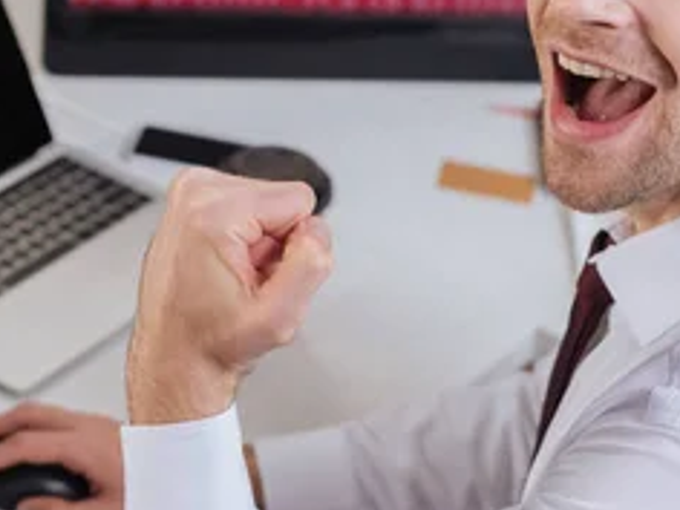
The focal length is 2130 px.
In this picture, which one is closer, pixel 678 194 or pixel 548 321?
pixel 678 194

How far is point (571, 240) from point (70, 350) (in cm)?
48

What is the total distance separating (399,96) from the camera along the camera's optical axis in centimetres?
211

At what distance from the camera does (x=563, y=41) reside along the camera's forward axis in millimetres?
1355

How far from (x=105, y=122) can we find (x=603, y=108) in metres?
0.71

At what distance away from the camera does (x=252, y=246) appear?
1305mm

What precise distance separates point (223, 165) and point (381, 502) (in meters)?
0.44

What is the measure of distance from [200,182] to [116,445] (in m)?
0.32

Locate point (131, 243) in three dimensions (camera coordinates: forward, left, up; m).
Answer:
(1.83, 0.18, 0.01)

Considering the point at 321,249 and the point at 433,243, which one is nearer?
the point at 321,249

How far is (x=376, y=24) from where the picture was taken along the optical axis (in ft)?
6.87

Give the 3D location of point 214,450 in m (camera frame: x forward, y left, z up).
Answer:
(1.28, 0.08, -0.12)

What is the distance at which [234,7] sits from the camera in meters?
2.06

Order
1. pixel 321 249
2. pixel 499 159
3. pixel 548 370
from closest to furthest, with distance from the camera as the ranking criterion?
pixel 321 249 → pixel 548 370 → pixel 499 159

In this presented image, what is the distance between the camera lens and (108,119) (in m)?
2.01

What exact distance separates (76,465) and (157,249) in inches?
11.6

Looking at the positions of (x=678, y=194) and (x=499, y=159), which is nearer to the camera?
(x=678, y=194)

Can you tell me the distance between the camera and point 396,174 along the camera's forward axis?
6.54ft

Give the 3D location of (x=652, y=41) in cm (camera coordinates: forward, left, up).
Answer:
(132, -19, 13)

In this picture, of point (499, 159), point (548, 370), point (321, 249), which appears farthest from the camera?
point (499, 159)

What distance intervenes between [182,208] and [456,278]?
58 centimetres

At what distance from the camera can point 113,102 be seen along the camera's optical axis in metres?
2.04

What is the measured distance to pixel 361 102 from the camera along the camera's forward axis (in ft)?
6.87
